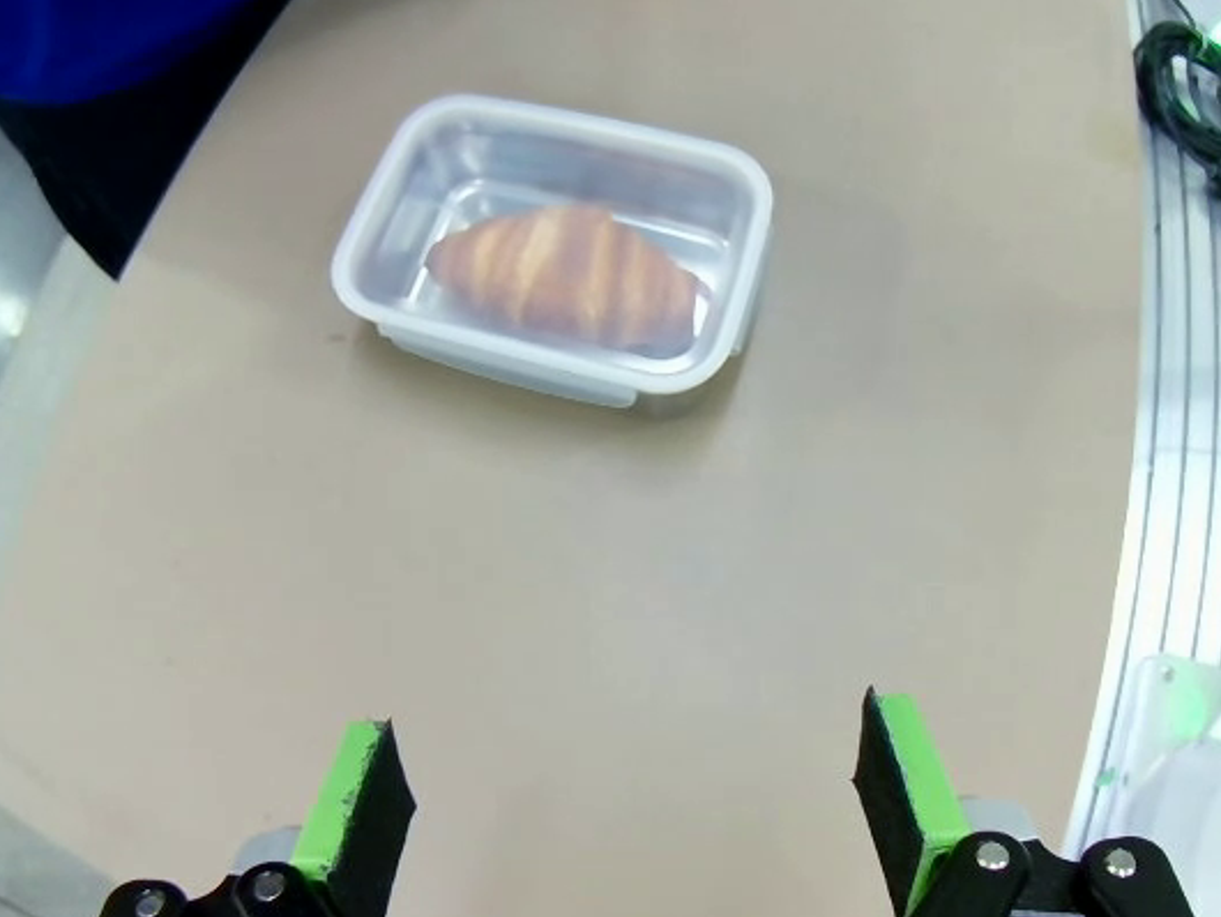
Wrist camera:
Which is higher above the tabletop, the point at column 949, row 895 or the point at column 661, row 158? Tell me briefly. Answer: The one that's higher is the point at column 949, row 895.
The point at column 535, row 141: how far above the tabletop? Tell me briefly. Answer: Relative to the tabletop, the height of the point at column 535, row 141 is 42 millimeters.
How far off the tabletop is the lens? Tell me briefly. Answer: The camera is 387 millimeters above the tabletop.
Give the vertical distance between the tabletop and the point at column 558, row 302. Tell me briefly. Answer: Measured up from the tabletop, the point at column 558, row 302 is at 34 millimeters.
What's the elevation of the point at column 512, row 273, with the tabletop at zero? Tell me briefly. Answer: The point at column 512, row 273 is 35 millimeters above the tabletop.
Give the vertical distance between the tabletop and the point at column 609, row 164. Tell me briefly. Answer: The point at column 609, row 164 is 38 millimeters above the tabletop.
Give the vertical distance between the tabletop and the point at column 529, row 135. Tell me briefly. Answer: Relative to the tabletop, the height of the point at column 529, row 135 is 45 millimeters.
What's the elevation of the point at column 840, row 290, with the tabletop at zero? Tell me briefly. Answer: Measured up from the tabletop, the point at column 840, row 290 is at 0 millimeters.
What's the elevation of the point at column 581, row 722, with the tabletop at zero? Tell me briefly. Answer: Relative to the tabletop, the height of the point at column 581, row 722 is 0 millimeters.
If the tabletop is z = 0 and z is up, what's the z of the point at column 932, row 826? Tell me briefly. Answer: Measured up from the tabletop, the point at column 932, row 826 is at 276 millimeters.
